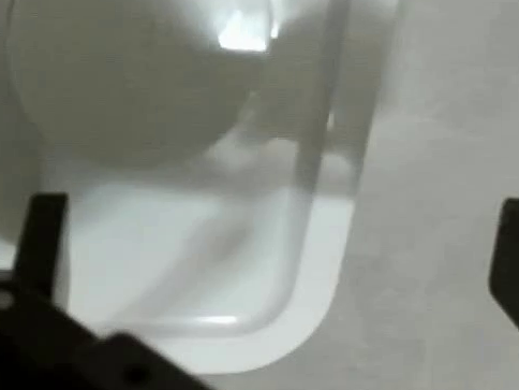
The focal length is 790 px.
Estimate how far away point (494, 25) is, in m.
0.202
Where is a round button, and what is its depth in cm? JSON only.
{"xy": [143, 19], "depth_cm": 18.4}
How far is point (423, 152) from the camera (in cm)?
21.3
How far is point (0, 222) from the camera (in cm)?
19.9
